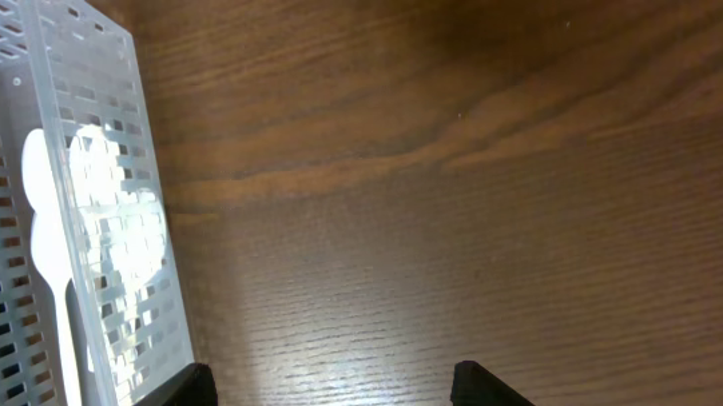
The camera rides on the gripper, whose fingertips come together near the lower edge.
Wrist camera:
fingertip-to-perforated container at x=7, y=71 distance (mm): 322
